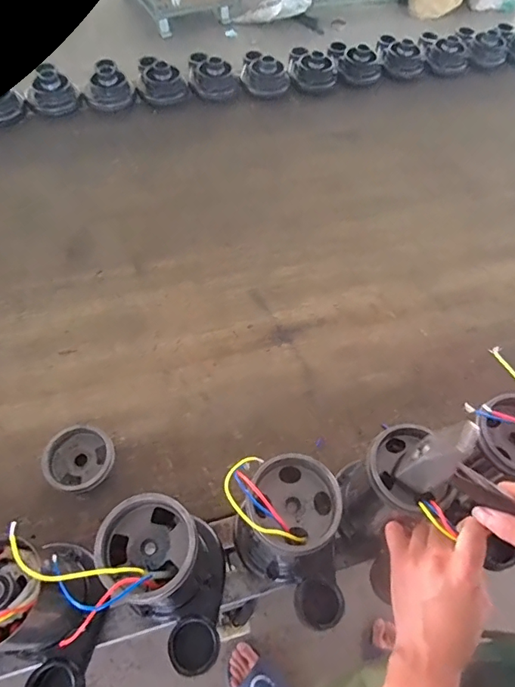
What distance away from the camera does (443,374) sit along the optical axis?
71.9cm

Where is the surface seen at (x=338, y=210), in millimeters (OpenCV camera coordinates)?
(166, -273, 910)

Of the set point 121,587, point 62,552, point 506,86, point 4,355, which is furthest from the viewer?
point 506,86

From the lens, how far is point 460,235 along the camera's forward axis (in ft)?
2.907

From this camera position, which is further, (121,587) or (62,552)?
(62,552)

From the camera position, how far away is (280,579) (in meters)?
0.528

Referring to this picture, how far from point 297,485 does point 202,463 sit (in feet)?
0.718

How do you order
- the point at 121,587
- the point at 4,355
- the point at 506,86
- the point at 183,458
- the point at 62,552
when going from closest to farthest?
the point at 121,587, the point at 62,552, the point at 183,458, the point at 4,355, the point at 506,86

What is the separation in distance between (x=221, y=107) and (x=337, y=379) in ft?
2.566

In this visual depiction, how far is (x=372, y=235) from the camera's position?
88.1 centimetres

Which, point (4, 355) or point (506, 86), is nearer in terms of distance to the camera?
point (4, 355)

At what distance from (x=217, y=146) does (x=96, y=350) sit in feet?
1.841

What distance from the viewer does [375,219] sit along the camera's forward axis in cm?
90.3

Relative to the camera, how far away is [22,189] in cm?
88.3

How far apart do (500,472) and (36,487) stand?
1.905 feet

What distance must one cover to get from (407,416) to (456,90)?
94.1cm

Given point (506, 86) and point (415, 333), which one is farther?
point (506, 86)

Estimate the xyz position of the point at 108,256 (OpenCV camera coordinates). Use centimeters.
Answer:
(-28.1, -16.5, 83.7)

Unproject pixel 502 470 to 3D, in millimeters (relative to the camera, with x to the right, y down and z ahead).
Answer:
(251, 130, 456)

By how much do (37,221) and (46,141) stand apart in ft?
0.958

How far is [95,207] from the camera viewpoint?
2.891 ft

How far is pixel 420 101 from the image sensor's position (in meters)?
1.109

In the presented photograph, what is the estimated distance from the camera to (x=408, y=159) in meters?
0.986
